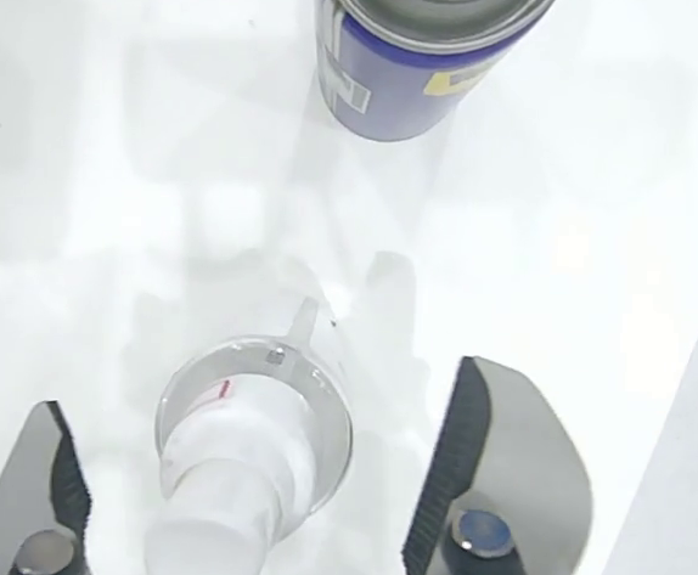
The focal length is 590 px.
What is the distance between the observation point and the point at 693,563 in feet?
2.753

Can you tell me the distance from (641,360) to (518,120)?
92 mm

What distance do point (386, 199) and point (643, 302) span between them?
0.094m

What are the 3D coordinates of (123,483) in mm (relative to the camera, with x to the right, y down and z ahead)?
(-87, 75, 211)

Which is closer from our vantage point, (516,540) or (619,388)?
(516,540)

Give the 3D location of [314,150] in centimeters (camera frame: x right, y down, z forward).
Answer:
(-1.3, -4.3, 19.8)

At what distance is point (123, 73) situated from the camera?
0.192 metres

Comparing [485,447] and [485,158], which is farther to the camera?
[485,158]

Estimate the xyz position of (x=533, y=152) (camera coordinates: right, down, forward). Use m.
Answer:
(0.058, -0.042, 0.201)

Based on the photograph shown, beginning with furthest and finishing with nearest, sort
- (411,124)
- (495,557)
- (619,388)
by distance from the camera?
1. (619,388)
2. (411,124)
3. (495,557)

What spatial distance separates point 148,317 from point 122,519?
8.2 cm

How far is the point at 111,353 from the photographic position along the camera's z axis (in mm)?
204

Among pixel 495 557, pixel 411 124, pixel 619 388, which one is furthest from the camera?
pixel 619 388

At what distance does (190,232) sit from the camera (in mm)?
199

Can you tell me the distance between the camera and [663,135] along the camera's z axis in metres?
0.203

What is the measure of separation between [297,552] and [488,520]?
16.1 centimetres

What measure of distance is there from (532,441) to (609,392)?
0.139 meters

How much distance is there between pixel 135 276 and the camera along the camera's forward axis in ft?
0.658

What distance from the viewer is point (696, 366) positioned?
0.822m

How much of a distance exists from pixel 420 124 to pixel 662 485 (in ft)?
2.757

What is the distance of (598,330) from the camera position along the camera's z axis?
0.688 feet

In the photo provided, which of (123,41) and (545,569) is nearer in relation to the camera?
(545,569)

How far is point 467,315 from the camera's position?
20.7 cm
